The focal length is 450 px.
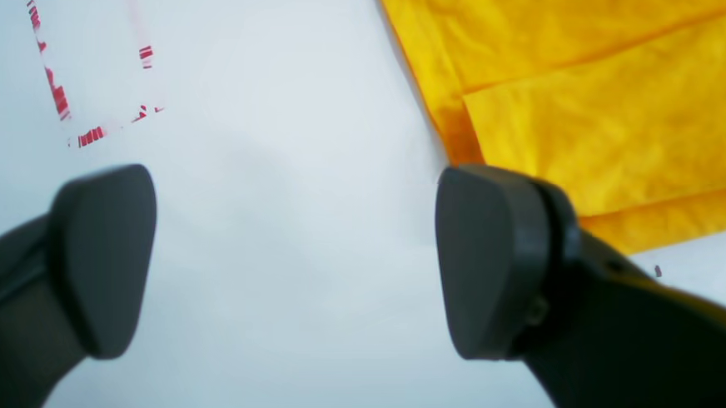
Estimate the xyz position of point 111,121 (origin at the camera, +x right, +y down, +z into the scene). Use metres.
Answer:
(-0.169, -0.056, 0.288)

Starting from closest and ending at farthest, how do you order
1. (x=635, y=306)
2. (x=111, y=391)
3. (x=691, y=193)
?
(x=635, y=306) < (x=691, y=193) < (x=111, y=391)

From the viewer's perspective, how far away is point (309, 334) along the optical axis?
0.254 m

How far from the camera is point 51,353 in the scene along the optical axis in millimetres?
70

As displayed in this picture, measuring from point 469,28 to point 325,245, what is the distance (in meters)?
0.136

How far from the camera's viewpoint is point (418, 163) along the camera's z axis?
0.245 metres

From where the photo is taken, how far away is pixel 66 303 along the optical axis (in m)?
0.071

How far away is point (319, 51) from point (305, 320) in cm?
15.3

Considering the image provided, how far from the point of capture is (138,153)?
0.283 metres

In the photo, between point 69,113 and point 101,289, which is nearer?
point 101,289

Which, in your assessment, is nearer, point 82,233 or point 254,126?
point 82,233

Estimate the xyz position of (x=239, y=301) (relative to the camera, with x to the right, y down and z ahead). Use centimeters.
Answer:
(-7.5, 5.9, 26.5)

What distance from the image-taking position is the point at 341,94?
0.255 m

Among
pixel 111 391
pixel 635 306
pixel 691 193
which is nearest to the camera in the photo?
pixel 635 306

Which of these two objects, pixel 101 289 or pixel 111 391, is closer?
pixel 101 289

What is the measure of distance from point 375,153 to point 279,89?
69 millimetres

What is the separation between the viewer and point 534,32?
0.238 meters

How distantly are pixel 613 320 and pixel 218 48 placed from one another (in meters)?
0.264

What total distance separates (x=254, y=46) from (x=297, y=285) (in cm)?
14.4

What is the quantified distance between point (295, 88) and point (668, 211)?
19.3 centimetres

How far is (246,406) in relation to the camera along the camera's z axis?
0.859 feet

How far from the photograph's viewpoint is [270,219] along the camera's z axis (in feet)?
0.860

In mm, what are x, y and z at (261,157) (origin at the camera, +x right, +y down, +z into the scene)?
(-61, -27, 265)
